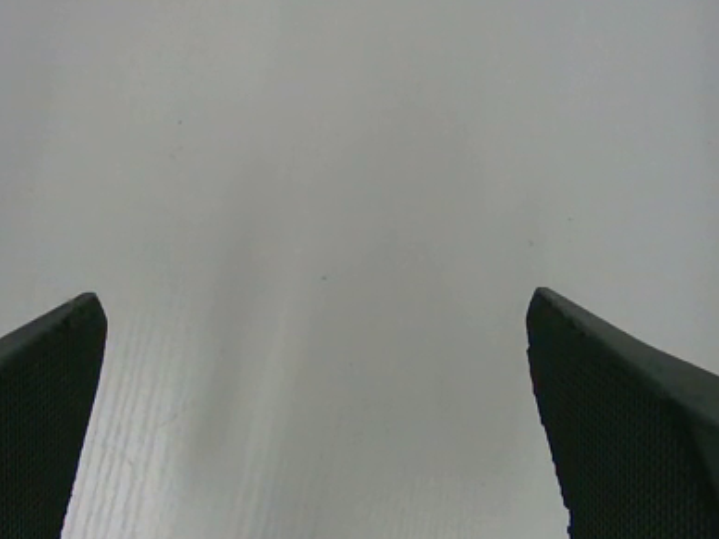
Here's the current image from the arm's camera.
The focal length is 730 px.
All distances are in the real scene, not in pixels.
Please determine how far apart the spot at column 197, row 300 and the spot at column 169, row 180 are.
Approx. 0.060 meters.

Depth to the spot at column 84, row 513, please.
Approx. 0.312 meters.

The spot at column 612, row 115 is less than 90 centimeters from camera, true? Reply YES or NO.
YES.

